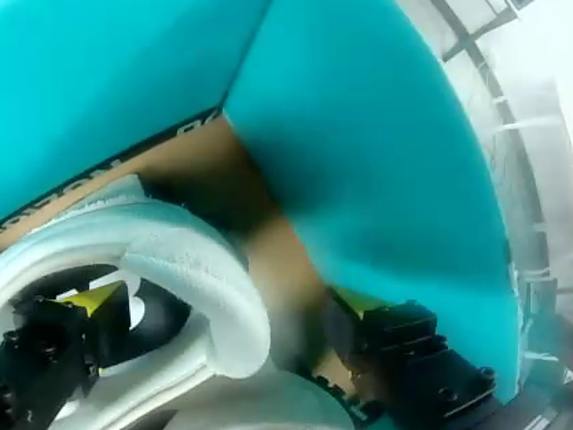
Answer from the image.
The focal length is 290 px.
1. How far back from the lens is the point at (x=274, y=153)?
Estimated at 16.8 centimeters.
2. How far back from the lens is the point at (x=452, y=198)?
Estimated at 8.7 centimeters.
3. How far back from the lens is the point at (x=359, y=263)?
Estimated at 16.0 centimeters.
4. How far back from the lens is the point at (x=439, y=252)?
Estimated at 10.4 centimeters.
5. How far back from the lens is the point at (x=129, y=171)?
Estimated at 16.4 centimeters.
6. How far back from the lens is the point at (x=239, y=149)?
Estimated at 19.5 centimeters.
